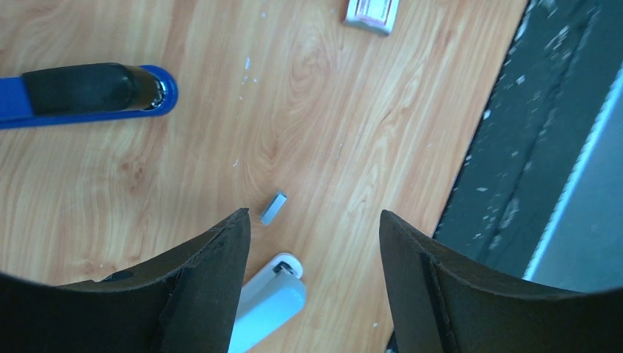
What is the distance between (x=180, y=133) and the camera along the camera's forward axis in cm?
25.0

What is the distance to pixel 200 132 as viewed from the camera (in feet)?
0.830

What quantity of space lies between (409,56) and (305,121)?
104mm

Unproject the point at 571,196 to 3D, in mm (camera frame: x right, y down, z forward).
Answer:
(265, 18, 326)

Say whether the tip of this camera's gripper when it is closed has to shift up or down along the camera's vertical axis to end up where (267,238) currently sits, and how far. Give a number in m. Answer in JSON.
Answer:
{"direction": "down", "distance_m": 0.035}

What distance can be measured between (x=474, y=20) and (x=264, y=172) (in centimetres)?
22.4

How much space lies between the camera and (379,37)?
26.1 centimetres

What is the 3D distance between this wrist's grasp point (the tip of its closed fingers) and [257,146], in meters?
0.131

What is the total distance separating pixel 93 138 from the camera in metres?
0.240

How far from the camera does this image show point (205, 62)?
24.2cm

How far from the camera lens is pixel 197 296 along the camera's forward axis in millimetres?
82

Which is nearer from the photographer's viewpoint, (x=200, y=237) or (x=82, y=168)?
(x=200, y=237)

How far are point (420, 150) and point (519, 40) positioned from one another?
0.430 ft

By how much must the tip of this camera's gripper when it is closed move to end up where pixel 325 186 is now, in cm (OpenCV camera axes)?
(0.9, -1.1, 13.2)

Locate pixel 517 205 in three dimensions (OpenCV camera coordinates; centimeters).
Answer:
(20.1, 2.6, 31.6)

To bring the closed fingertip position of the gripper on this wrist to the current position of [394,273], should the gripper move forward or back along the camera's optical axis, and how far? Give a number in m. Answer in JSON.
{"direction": "back", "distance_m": 0.029}

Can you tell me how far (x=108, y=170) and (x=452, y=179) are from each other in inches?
11.76

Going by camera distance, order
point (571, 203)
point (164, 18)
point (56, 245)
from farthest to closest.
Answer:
point (571, 203) → point (56, 245) → point (164, 18)

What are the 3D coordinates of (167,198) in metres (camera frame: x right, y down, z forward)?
(-0.123, 0.015, 0.260)

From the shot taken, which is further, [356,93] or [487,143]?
[487,143]

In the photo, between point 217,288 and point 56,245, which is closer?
point 217,288

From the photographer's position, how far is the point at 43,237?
249mm

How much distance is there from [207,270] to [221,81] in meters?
0.193

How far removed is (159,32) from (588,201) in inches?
17.14

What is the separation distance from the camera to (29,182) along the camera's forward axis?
0.783ft

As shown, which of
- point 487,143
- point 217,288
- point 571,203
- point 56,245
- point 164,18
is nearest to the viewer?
point 217,288

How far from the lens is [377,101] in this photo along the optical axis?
273mm
